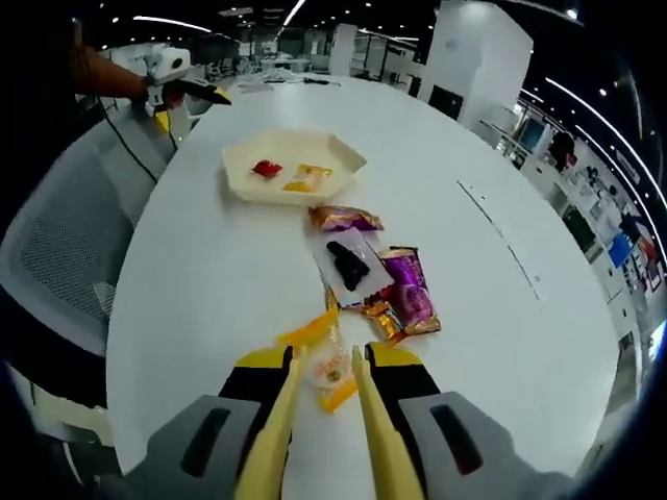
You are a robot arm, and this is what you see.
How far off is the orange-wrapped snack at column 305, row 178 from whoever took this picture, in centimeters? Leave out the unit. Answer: 26.3
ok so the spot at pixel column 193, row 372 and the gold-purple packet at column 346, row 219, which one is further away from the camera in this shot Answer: gold-purple packet at column 346, row 219
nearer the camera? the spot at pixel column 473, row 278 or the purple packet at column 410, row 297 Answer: purple packet at column 410, row 297
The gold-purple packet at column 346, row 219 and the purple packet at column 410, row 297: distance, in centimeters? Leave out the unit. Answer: 10.9
